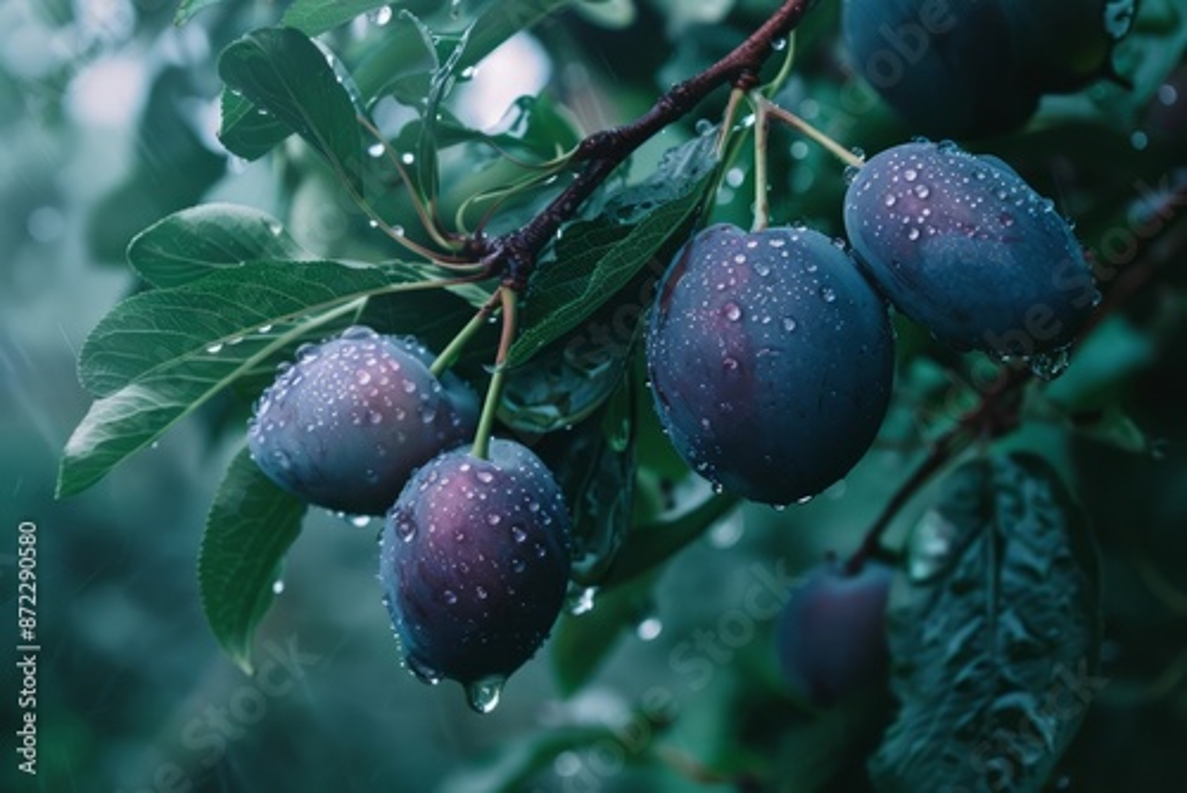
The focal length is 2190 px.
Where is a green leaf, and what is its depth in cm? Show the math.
Pixel: (200, 347)
Opposite edges: (62, 457), (409, 267)
Size in pixels = sqrt((409 - 62)**2 + (457 - 267)**2) = 396 px
Real size ~ 7.4 cm
Distance = focal length * real size / size in pixels = 2190 * 7.4 / 396 = 40.9 cm
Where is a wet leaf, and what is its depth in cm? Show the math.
Pixel: (245, 554)
Opposite edges: (229, 654), (245, 449)
Size in pixels = sqrt((245 - 229)**2 + (654 - 449)**2) = 206 px
Real size ~ 4.2 cm
Distance = focal length * real size / size in pixels = 2190 * 4.2 / 206 = 44.7 cm
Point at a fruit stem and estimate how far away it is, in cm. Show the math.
Pixel: (497, 373)
Opposite edges: (480, 459), (513, 290)
Size in pixels = sqrt((513 - 480)**2 + (459 - 290)**2) = 172 px
Real size ~ 3.2 cm
Distance = focal length * real size / size in pixels = 2190 * 3.2 / 172 = 40.7 cm
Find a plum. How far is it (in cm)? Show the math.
Pixel: (770, 359)
Opposite edges: (739, 229), (796, 499)
Size in pixels = sqrt((796 - 739)**2 + (499 - 229)**2) = 276 px
Real size ~ 4.6 cm
Distance = focal length * real size / size in pixels = 2190 * 4.6 / 276 = 36.5 cm
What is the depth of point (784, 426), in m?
0.362
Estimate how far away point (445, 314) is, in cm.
43.0
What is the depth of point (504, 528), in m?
0.377
